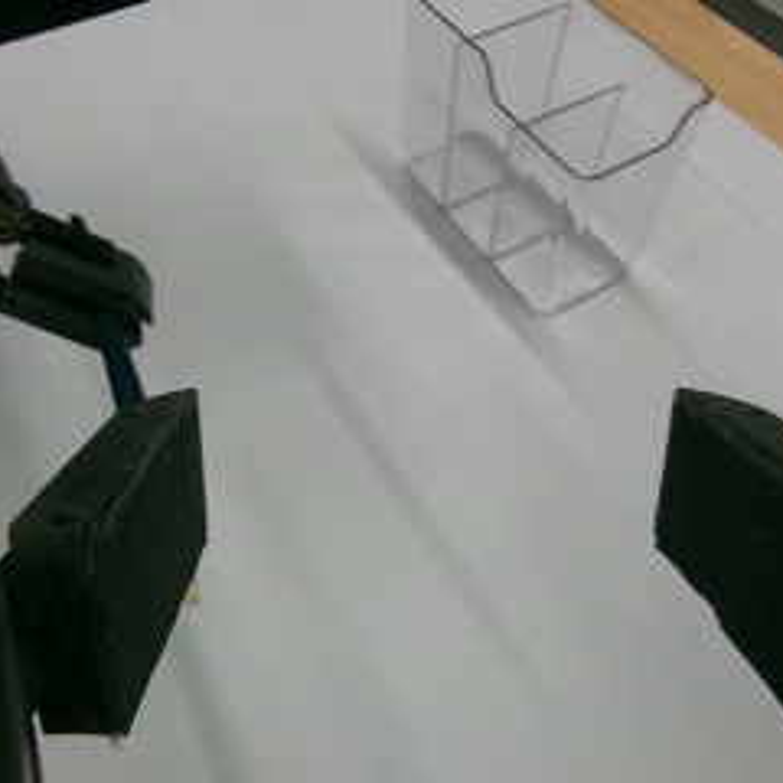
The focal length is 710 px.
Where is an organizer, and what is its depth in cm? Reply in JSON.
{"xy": [552, 184], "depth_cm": 27.7}
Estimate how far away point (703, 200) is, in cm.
37.4
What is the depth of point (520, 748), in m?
0.24
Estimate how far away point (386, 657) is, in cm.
25.6
